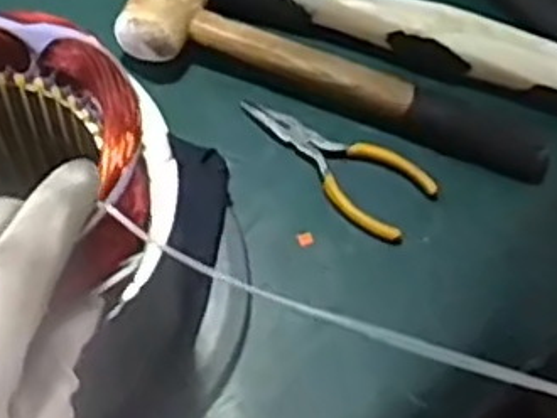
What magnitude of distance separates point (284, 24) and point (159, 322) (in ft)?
0.71

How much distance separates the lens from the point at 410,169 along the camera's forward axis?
55.7 centimetres

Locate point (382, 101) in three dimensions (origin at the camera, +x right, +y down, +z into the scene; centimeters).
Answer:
(6.1, -6.4, 56.2)

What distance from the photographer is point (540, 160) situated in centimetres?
56.4

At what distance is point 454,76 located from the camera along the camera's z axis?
1.909 feet

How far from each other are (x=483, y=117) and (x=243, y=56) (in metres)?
0.15

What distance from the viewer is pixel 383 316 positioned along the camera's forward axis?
52.3 centimetres

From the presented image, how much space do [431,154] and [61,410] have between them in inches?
12.10

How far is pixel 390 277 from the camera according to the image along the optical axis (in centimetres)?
53.3

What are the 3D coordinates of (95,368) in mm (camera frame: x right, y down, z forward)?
(-92, 80, 478)

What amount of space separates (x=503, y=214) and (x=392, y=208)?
63mm

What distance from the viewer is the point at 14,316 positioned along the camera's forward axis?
28.9cm

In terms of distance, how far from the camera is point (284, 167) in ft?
1.83

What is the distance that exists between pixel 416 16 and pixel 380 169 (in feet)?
0.33

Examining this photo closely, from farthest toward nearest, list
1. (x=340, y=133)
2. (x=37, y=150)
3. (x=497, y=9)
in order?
(x=497, y=9)
(x=340, y=133)
(x=37, y=150)

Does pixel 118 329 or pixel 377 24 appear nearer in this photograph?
pixel 118 329

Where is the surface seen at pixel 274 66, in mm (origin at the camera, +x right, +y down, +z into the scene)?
(-3, -88, 575)

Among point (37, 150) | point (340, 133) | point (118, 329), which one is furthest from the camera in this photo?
point (340, 133)

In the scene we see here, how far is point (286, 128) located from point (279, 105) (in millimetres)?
16

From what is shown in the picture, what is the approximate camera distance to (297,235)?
539 millimetres

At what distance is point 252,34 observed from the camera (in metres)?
0.57

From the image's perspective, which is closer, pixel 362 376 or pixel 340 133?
pixel 362 376
